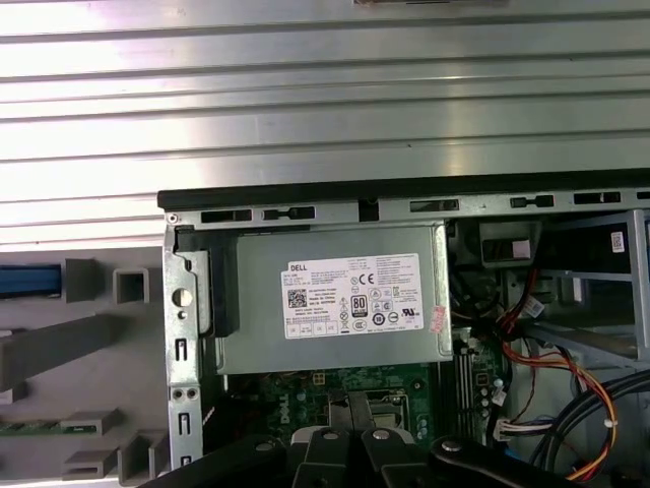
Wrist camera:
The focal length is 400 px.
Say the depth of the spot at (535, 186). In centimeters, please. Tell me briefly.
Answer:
Measured from the camera, the spot at (535, 186) is 22 centimeters away.
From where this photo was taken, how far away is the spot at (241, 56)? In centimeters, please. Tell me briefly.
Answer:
Relative to the camera, the spot at (241, 56) sits at a depth of 39 centimeters.
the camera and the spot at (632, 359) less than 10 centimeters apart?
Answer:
no
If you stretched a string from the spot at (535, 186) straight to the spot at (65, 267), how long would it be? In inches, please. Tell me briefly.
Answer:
The spot at (65, 267) lies at a distance from the spot at (535, 186) of about 14 inches.
